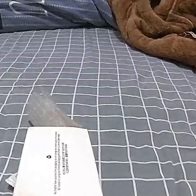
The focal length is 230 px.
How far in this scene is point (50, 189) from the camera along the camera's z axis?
0.090m

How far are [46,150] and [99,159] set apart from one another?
243mm

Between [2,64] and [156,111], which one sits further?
[2,64]

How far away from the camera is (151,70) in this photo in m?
0.648

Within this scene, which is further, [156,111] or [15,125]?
[156,111]

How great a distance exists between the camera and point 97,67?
63.3 cm

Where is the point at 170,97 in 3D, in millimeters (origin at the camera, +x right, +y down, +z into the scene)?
(173, -8, 525)

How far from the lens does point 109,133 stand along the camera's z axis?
40.3 cm

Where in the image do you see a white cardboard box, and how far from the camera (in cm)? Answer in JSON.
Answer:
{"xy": [57, 176], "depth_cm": 10.0}

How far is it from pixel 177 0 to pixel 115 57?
334 millimetres

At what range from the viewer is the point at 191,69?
0.686 meters

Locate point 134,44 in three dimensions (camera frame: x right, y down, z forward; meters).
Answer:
(0.131, -0.191, 0.780)

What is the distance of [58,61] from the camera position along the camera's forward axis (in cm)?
65.9

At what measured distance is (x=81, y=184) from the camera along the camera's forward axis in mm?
97

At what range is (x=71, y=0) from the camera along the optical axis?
87.1 centimetres

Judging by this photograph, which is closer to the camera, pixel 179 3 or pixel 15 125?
pixel 15 125

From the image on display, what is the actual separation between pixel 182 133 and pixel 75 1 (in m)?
0.691

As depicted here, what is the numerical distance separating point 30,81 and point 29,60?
5.81 inches
